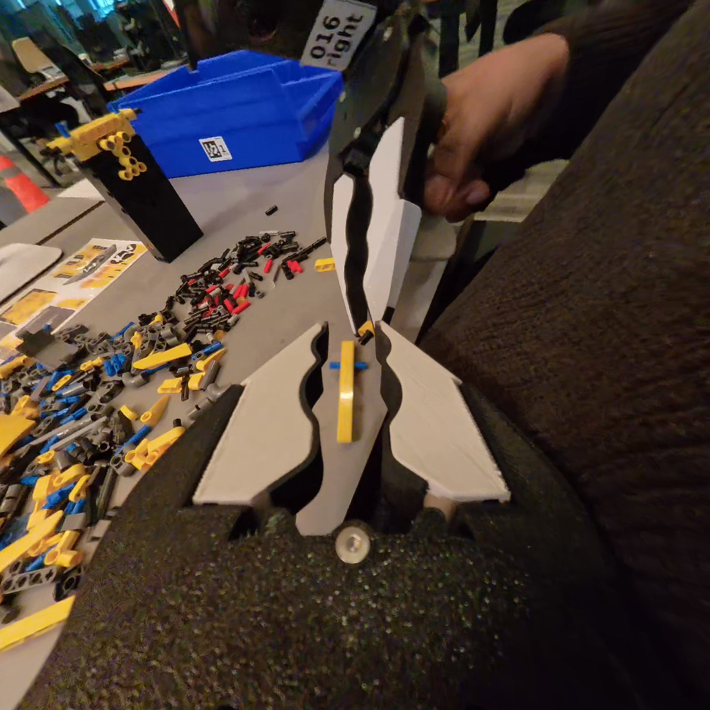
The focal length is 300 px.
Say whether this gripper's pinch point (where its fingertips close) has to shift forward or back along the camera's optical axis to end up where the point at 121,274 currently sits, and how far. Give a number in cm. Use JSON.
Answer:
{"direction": "forward", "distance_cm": 18.7}

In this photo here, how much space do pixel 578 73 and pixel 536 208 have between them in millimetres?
111

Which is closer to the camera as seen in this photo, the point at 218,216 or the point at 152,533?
the point at 152,533

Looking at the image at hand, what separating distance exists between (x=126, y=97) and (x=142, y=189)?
12.07 inches

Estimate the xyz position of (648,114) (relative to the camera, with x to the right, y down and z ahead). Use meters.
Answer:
(0.093, -0.077, 0.095)

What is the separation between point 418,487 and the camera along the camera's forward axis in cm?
6.8

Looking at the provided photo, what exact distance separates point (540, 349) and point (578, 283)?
0.03 metres

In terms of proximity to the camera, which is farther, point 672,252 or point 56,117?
point 56,117

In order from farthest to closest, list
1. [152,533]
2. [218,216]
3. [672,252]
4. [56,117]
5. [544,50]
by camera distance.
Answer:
[56,117] > [218,216] > [544,50] > [672,252] > [152,533]

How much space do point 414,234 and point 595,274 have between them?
3.10 inches

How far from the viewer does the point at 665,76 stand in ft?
0.30

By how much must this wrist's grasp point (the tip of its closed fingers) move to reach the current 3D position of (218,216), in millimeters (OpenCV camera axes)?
(-173, -161, 225)

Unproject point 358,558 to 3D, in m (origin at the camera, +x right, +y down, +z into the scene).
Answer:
(0.001, 0.035, 0.051)

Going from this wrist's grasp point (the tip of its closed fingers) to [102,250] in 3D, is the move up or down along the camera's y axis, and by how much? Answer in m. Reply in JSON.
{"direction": "up", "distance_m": 0.122}

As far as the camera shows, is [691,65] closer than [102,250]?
Yes

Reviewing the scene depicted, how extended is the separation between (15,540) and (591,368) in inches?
11.51

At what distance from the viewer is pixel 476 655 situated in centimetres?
4.0

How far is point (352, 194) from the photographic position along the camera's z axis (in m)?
0.17

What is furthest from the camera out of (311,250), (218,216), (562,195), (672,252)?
(218,216)

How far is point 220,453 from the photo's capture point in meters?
0.07

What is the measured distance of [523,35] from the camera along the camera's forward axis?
4.864ft

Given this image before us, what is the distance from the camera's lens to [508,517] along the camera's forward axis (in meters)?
0.06

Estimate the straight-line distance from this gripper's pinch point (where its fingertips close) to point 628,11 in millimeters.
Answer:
229

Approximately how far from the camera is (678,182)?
80 mm

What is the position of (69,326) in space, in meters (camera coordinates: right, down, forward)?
(-0.286, -0.029, 0.298)

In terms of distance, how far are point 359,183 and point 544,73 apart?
0.12 m

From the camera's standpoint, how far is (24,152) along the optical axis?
2.93m
